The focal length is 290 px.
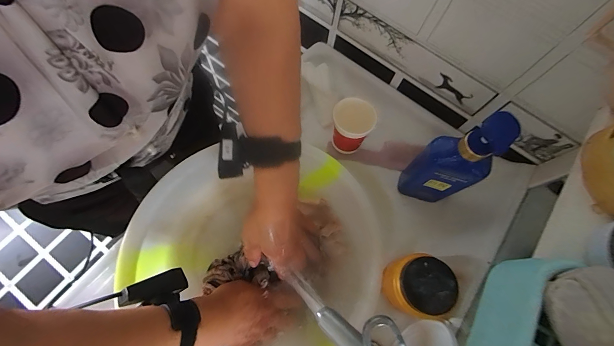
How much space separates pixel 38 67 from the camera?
0.605 ft

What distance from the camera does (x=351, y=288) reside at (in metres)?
0.458

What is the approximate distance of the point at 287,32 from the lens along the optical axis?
308 millimetres

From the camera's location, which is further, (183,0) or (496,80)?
(496,80)

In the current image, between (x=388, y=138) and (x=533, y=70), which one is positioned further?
(x=388, y=138)

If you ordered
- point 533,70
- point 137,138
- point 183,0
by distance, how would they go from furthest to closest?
point 533,70 > point 137,138 > point 183,0

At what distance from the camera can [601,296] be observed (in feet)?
0.484

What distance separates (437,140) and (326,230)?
22.8cm

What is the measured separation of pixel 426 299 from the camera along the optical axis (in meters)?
0.377

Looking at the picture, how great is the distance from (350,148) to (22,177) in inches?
16.79

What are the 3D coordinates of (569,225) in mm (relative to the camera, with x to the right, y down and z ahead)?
(207, 41, 228)

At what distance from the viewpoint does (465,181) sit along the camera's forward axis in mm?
414

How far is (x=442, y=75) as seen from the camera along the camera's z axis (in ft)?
1.539

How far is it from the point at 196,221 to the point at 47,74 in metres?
0.320

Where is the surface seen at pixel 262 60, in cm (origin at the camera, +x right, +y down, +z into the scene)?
(-4.7, -11.9, 30.7)

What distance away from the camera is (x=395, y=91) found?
55.2 centimetres

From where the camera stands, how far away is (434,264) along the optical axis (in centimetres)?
39.5

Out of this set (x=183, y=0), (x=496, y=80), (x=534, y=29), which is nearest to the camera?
(x=183, y=0)

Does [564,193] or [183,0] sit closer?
[183,0]

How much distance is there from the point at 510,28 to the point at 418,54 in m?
0.128

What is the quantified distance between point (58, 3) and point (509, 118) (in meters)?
0.391

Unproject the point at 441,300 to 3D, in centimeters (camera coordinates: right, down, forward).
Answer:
(17.4, 16.5, 37.6)

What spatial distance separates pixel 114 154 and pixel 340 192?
31.5 centimetres
